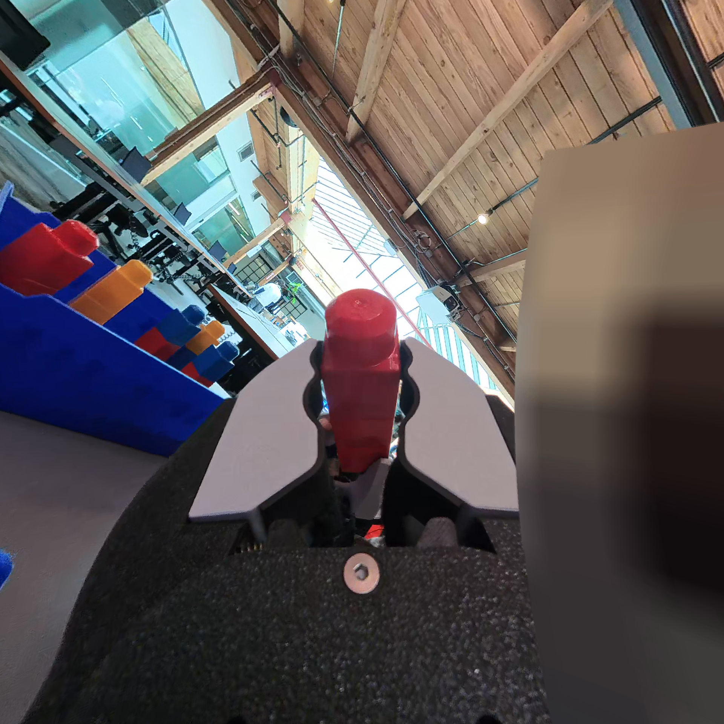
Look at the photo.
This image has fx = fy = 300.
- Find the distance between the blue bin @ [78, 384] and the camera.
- Looks like 25.5 centimeters.
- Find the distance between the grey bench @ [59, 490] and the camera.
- Looks like 22.9 centimeters.
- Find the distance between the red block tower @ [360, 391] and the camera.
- Looks like 12.6 centimeters.
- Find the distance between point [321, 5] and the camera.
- Looks like 323.7 centimeters.
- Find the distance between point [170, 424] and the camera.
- Looks like 33.1 centimeters.
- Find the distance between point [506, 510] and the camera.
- Looks like 6.3 centimeters.
